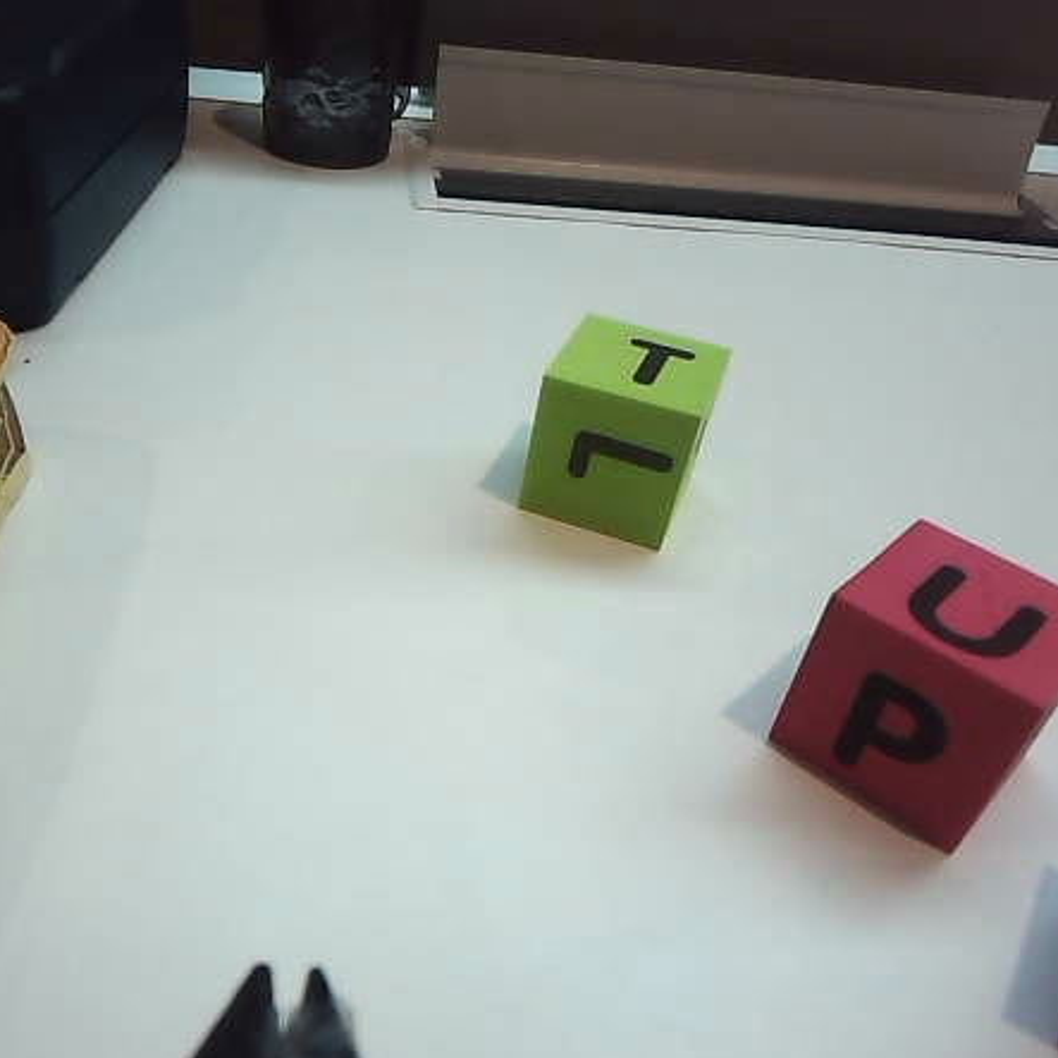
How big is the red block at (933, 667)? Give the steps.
Real size: about 7.1 cm
Endpoints: (849, 797), (1005, 559)
Apparent size = sqrt((1005 - 849)^2 + (797 - 559)^2) = 285 px
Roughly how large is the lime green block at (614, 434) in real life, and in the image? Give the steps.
Real size: about 7.0 cm
Endpoints: (585, 528), (649, 328)
Apparent size = sqrt((649 - 585)^2 + (528 - 328)^2) = 210 px
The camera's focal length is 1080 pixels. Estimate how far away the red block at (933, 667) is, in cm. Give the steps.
Depth = focal length * real size / apparent size = 1080 * 7.1 / 285 = 26.9 cm
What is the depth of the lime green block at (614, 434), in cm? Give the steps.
Depth = focal length * real size / apparent size = 1080 * 7.0 / 210 = 36.0 cm
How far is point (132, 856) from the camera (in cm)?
24.4
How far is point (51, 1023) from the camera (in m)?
0.212
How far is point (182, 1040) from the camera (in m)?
0.212
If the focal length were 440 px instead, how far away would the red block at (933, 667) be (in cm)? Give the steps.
Depth = focal length * real size / apparent size = 440 * 7.1 / 285 = 11.0 cm
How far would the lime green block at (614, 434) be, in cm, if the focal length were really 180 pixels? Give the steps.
Depth = focal length * real size / apparent size = 180 * 7.0 / 210 = 6.0 cm
